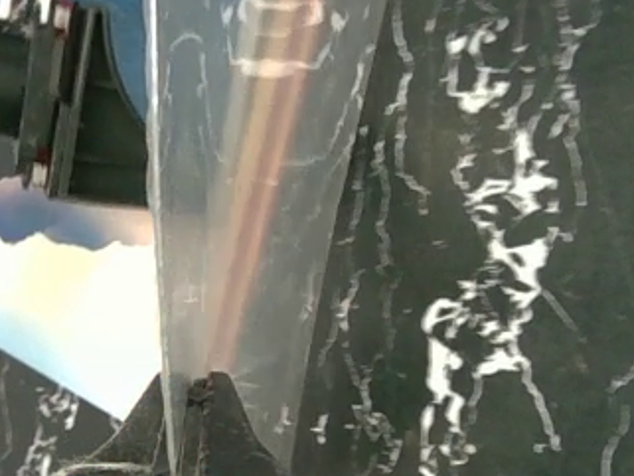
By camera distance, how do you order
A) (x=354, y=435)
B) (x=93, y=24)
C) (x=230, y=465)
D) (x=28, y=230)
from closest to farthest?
(x=230, y=465), (x=93, y=24), (x=354, y=435), (x=28, y=230)

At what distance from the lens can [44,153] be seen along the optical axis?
16.76 inches

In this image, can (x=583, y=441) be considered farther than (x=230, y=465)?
Yes

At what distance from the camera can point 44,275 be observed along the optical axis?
64.5 centimetres

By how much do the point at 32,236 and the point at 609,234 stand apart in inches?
17.40

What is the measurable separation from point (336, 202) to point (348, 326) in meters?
0.07

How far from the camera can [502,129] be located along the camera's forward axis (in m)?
0.42

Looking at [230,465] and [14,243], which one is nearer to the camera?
[230,465]

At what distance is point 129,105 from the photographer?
0.45m

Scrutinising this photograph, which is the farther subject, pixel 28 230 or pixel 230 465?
pixel 28 230

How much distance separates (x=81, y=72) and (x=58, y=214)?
9.18 inches

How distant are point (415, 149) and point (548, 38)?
82 mm

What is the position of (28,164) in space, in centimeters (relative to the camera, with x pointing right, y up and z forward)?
(-14.7, 3.7, 42.7)

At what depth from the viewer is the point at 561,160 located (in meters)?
0.40

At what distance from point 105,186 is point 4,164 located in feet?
0.92

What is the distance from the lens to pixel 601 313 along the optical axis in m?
0.39

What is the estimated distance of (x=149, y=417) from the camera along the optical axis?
114 mm

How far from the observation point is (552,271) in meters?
0.40

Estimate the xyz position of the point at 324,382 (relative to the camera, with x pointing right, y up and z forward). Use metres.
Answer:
(0.003, -0.081, 0.477)

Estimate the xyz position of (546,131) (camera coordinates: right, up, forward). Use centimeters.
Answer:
(10.4, 4.8, 40.9)

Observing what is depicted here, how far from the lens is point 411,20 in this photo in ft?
1.50

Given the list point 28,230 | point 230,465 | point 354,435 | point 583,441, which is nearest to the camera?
point 230,465
